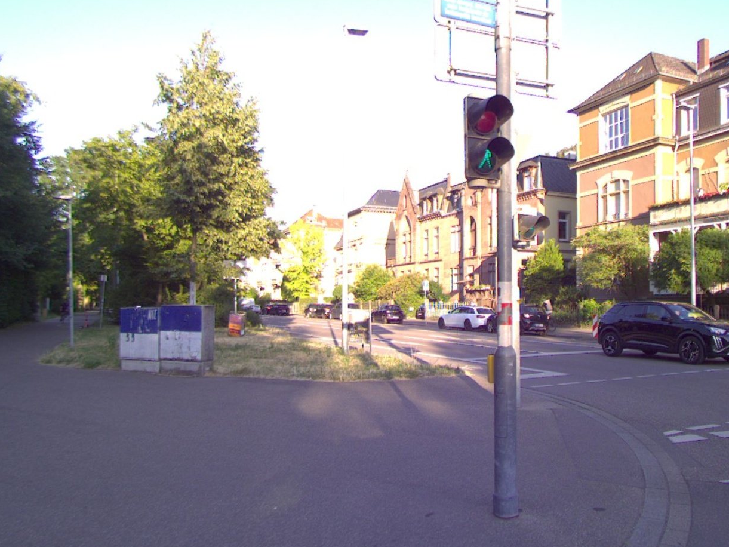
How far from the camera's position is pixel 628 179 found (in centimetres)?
3683

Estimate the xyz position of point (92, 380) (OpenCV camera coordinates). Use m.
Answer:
(-4.99, 1.89, 11.10)

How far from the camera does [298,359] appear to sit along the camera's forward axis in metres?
13.8

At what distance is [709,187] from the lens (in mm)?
32785

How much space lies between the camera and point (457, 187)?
5807 cm

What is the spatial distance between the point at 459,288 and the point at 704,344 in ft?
143

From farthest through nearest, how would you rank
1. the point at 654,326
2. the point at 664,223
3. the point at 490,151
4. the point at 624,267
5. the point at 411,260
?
the point at 411,260, the point at 624,267, the point at 664,223, the point at 654,326, the point at 490,151

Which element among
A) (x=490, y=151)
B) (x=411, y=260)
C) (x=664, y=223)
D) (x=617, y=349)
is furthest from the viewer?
(x=411, y=260)

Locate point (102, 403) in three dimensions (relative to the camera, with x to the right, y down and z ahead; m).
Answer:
(-3.68, 1.77, 8.48)

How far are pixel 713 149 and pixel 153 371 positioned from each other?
107 feet

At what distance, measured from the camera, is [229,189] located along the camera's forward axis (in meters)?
21.4

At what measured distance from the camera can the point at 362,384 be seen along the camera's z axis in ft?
33.9

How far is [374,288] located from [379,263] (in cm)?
281

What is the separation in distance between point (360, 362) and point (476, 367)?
2.76 m

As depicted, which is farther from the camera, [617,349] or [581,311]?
[581,311]

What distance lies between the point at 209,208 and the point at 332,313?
35726 millimetres

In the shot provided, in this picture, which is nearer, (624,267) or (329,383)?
(329,383)

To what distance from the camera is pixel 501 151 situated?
407 cm

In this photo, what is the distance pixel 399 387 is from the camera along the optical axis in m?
9.99

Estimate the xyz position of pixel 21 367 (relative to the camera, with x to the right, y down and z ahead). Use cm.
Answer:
(-752, 200, 1335)

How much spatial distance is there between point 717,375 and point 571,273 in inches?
1292

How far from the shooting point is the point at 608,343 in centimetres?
1679

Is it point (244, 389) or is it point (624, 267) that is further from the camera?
point (624, 267)
